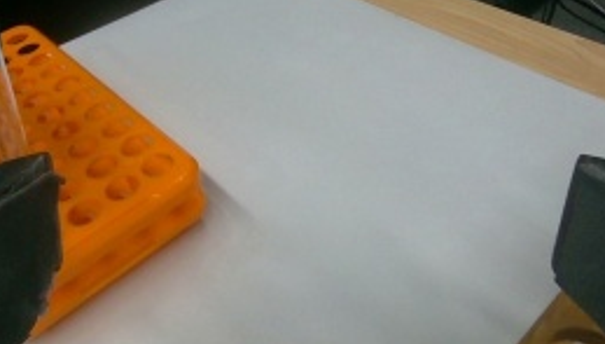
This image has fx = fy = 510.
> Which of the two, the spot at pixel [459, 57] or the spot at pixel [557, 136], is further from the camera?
spot at pixel [459, 57]
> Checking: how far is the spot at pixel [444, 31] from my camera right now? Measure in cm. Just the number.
46.7
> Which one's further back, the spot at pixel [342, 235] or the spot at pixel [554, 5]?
spot at pixel [554, 5]
